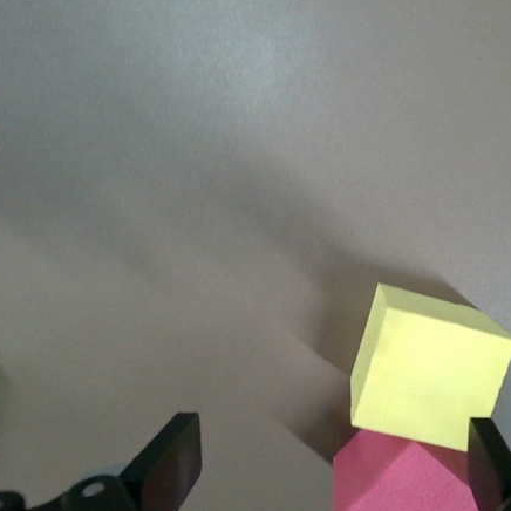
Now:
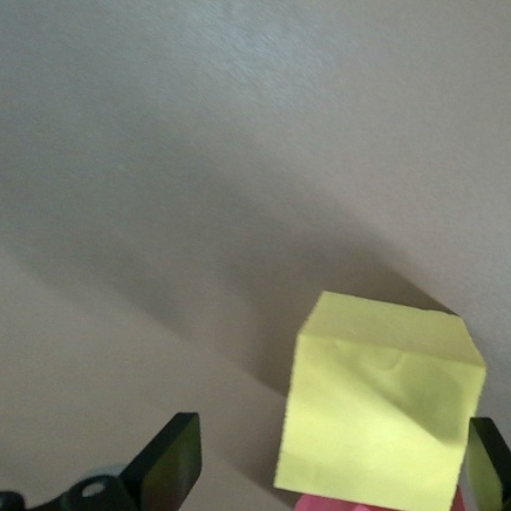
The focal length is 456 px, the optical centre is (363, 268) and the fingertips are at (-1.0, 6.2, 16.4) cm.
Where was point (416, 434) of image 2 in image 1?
[461, 388]
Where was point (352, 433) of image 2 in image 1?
[413, 385]
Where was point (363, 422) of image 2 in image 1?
[422, 378]
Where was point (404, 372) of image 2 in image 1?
[458, 340]
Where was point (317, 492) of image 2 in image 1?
[382, 430]
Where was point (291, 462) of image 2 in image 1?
[366, 405]
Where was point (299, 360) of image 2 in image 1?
[384, 324]
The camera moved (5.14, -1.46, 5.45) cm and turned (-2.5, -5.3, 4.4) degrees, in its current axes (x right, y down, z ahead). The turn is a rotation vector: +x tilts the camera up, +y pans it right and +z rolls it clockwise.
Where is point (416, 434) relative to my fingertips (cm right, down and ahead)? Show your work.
Same point in image 1: (461, 388)
Lens distortion: small
Without the rotation = (461, 388) rotated by (2.5, 5.3, -4.4) degrees = (513, 360)
Disparity in x = 513 − 416 = 97 px
Pixels from centre = 513 − 363 = 150 px
Depth = (focal length × move right − pixels from centre × move ahead) ÷ disparity = (456 × 5.14 − 150 × 5.45) ÷ 97 = (2343.84 − 817.5) ÷ 97 = 1526.34 ÷ 97 = 15.7 cm
Right of the camera = (x − centre x) × depth ÷ focal length = (416 − 363) × 15.7 ÷ 456 = 1.8 cm
Down from the camera = (y − centre y) × depth ÷ focal length = (434 − 268) × 15.7 ÷ 456 = 5.7 cm
From the fingertips = (right, down, depth) − fingertips = (1.8, 5.7, 15.7) − (-1.0, 6.2, 16.4) = (2.8, -0.5, -0.7) cm
Would closing now pinch that exact spot? maybe
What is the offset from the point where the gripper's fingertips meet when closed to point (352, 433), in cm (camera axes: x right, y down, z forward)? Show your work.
Same point in image 1: (413, 385)
Lens distortion: small
Without the rotation = (413, 385) rotated by (2.5, 5.3, -4.4) degrees = (464, 360)
Disparity in x = 464 − 352 = 112 px
Pixels from centre = 464 − 363 = 101 px
Depth = (focal length × move right − pixels from centre × move ahead) ÷ disparity = (456 × 5.14 − 101 × 5.45) ÷ 112 = (2343.84 − 550.45) ÷ 112 = 1793.39 ÷ 112 = 16.0 cm
Right of the camera = (x − centre x) × depth ÷ focal length = (352 − 363) × 16.0 ÷ 456 = -0.4 cm
Down from the camera = (y − centre y) × depth ÷ focal length = (433 − 268) × 16.0 ÷ 456 = 5.8 cm
From the fingertips = (right, down, depth) − fingertips = (-0.4, 5.8, 16.0) − (-1.0, 6.2, 16.4) = (0.6, -0.4, -0.4) cm
Would closing now pinch that exact spot? yes
